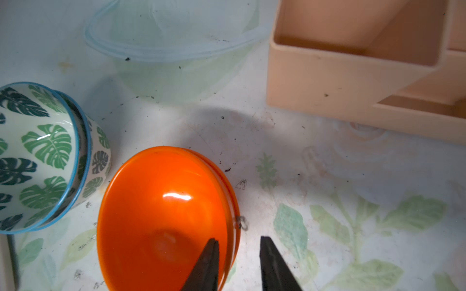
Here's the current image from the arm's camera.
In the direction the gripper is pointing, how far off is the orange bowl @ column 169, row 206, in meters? 0.039 m
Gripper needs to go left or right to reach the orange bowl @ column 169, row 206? left
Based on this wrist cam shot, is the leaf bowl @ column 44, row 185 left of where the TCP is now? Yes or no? yes
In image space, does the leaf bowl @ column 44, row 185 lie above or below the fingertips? above
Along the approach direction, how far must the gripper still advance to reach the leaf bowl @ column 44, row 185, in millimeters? 81 mm
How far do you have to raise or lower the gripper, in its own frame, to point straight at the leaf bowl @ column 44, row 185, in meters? 0.025 m down
